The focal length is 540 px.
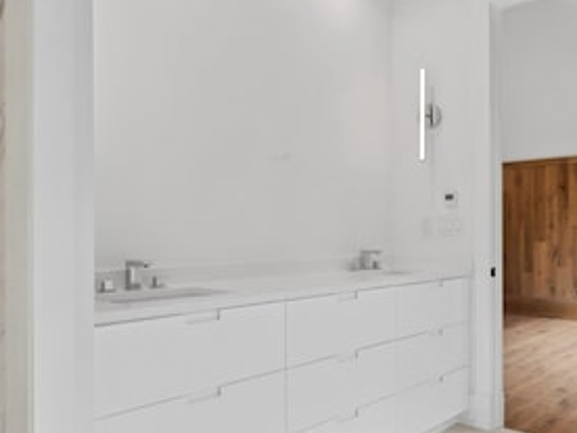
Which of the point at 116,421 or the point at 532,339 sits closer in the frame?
the point at 116,421

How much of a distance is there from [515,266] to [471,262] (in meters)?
3.99

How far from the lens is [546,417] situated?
2956 millimetres

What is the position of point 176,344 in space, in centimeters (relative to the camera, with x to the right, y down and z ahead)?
(-32, 38, 164)

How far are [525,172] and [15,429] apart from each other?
6171mm

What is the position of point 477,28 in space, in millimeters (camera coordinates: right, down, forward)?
(1069, -1048, 2928)

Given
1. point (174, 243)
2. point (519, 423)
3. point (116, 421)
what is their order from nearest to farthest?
point (116, 421) → point (174, 243) → point (519, 423)

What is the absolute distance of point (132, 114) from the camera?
2238 millimetres

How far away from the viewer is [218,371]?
1733 mm

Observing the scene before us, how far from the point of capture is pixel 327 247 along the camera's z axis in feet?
9.72

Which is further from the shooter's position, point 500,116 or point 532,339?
point 532,339

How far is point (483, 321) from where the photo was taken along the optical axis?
2.85 m

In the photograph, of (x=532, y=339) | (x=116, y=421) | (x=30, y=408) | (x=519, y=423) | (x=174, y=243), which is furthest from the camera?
(x=532, y=339)

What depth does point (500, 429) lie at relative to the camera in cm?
280

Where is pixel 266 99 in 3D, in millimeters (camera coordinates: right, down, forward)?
(-92, -580, 2719)

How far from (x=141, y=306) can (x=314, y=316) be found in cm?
67

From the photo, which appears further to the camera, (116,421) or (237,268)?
(237,268)

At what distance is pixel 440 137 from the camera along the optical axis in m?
3.11

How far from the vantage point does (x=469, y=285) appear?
289 cm

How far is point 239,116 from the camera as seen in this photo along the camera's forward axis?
8.54 ft

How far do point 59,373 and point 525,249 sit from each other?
607 centimetres

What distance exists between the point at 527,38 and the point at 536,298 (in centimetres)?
299

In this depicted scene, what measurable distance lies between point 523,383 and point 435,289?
1.63m
